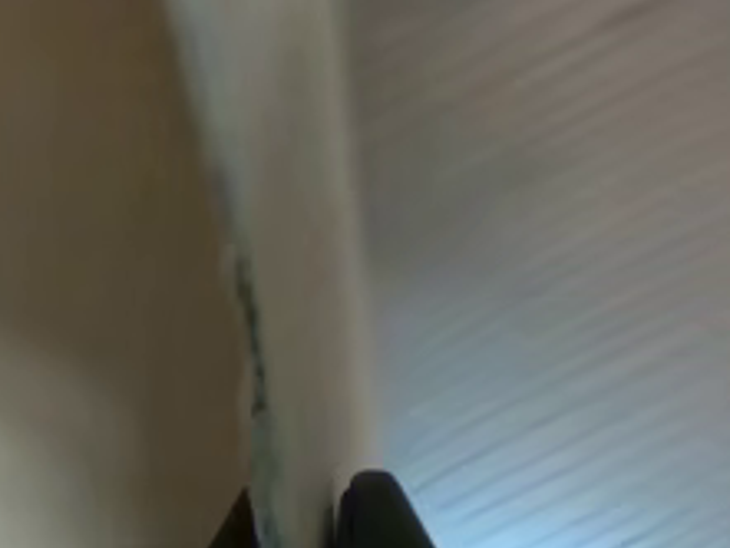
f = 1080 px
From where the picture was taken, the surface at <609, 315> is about 22 cm away.
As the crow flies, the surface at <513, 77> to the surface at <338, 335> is 6 cm.
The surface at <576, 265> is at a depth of 22 cm.
